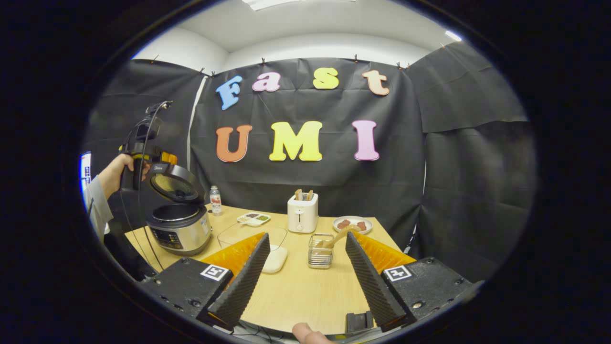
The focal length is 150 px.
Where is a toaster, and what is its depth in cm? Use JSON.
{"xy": [302, 209], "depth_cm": 63.0}
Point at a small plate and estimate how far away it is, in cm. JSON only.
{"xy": [355, 219], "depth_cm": 77.3}
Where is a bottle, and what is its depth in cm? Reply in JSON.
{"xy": [215, 194], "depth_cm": 73.5}
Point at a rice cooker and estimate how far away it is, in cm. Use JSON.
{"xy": [185, 227], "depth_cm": 32.5}
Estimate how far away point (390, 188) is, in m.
0.885
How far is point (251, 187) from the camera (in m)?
0.993
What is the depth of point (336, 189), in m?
0.932
